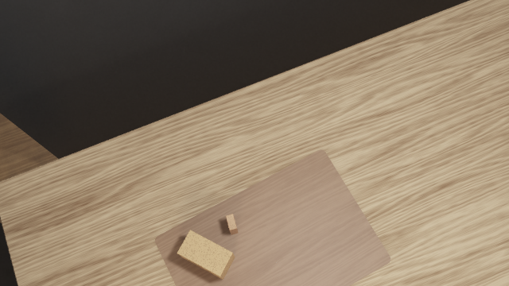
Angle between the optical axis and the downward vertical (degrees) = 19
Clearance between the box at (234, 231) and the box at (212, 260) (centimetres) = 3.3
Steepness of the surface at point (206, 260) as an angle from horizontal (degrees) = 0
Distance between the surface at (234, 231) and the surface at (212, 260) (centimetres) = 7.9
